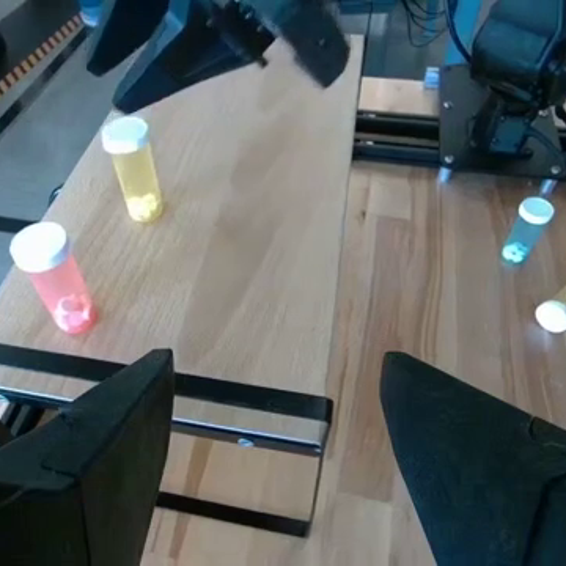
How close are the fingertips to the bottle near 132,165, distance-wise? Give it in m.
0.224 m
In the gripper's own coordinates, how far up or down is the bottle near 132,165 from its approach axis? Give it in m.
up: 0.020 m
